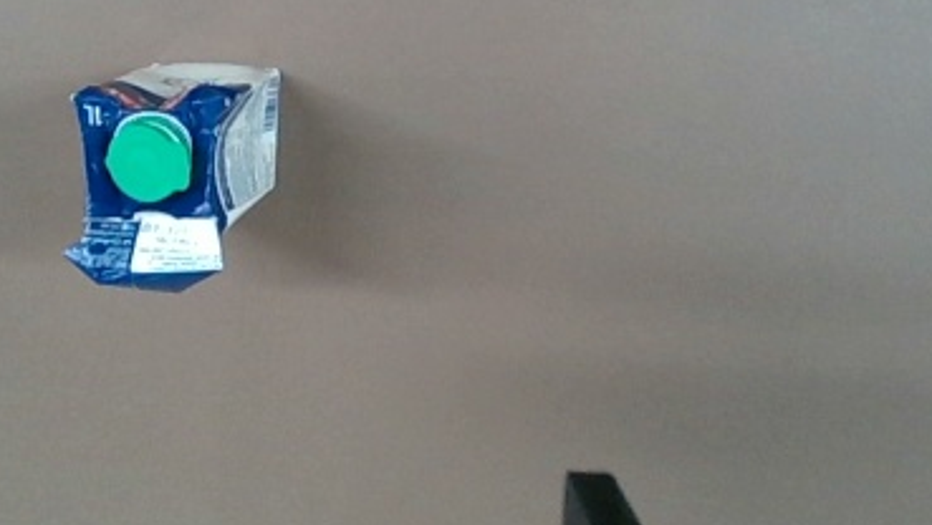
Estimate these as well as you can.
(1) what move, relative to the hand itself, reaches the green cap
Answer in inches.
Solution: Left 2.4 inches, up 1.3 inches, forward 8.1 inches
